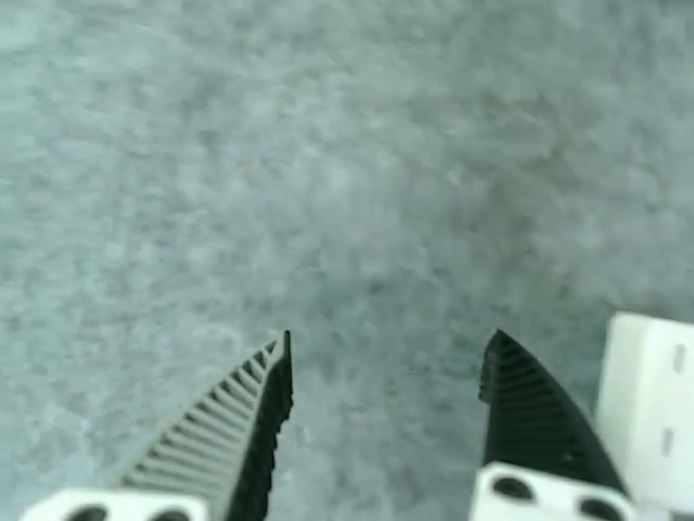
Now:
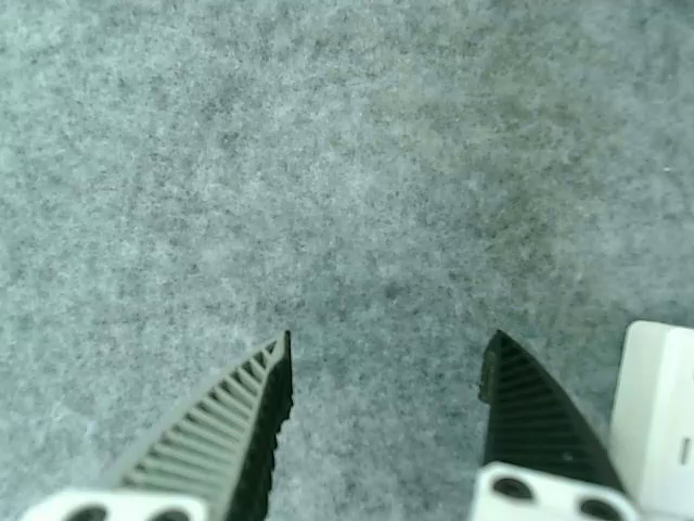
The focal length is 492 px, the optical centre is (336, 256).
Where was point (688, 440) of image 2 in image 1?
[669, 431]
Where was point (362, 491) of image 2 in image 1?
[352, 487]
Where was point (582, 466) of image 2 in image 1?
on the gripper
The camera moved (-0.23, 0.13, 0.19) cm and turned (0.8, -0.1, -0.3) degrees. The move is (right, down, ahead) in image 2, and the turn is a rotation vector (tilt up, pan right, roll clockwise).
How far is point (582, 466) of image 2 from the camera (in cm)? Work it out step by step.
In image 1: it moves with the camera, so can't triangulate
Estimated depth ≈ 7.8 cm
